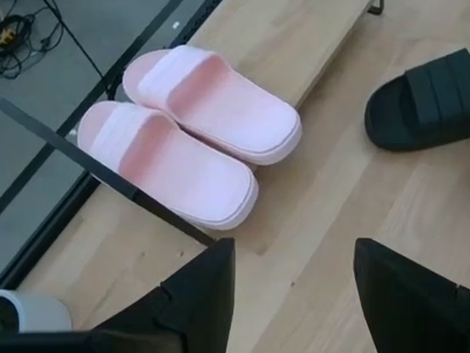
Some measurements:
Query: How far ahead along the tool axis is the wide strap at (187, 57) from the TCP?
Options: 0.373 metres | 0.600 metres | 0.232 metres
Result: 0.373 metres
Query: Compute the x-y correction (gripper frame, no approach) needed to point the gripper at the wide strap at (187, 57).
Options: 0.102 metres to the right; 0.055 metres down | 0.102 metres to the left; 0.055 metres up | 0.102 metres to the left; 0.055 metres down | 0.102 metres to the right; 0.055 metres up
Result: 0.102 metres to the left; 0.055 metres up
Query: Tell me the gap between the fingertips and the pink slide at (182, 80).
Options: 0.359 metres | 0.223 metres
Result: 0.359 metres
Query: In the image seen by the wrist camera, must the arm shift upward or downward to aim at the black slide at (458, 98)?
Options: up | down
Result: up
